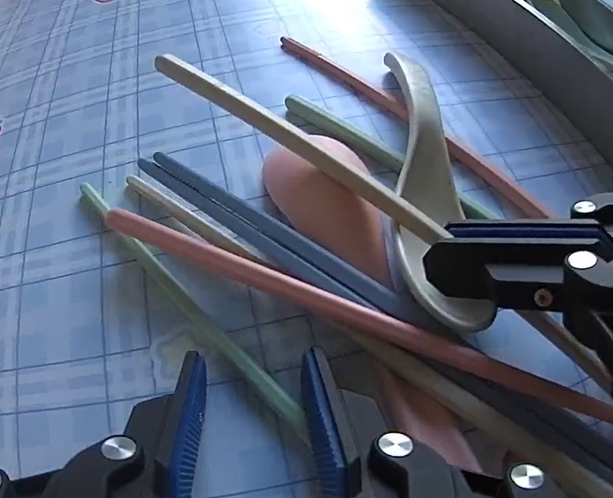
Operator: Measured from the camera, is the point at (281, 45) farther than the green chopstick @ (179, 299)?
Robot: yes
Operator: Would you say the point at (41, 213) is behind the point at (484, 402), depth-wise, from the camera's view?
Robot: yes
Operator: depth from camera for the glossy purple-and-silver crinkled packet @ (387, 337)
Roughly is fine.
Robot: This image doesn't seem to have a glossy purple-and-silver crinkled packet in it.
